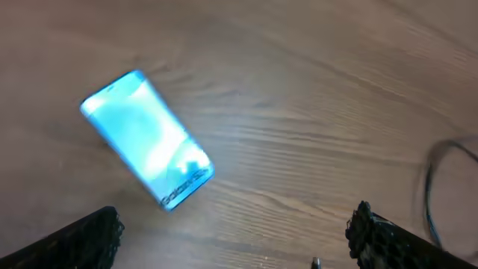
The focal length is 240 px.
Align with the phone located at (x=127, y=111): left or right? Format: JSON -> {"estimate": "left"}
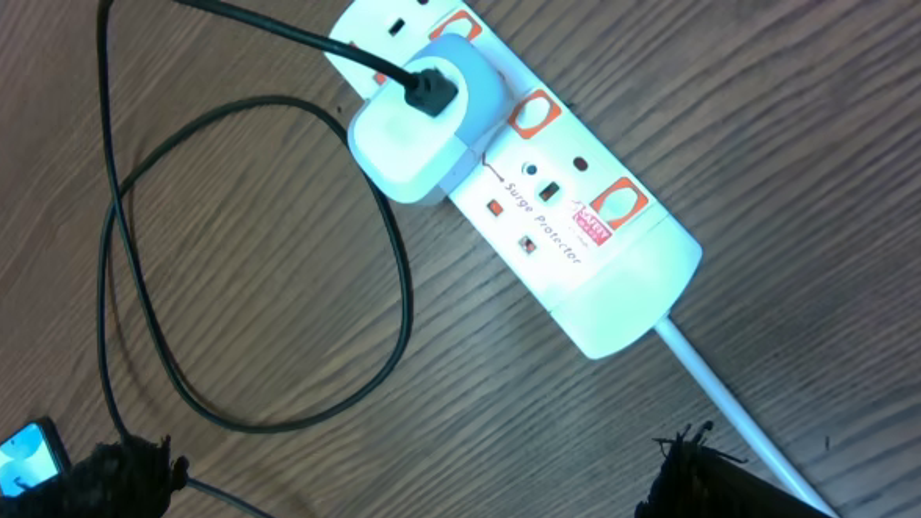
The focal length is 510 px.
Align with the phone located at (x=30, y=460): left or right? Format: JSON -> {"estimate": "left"}
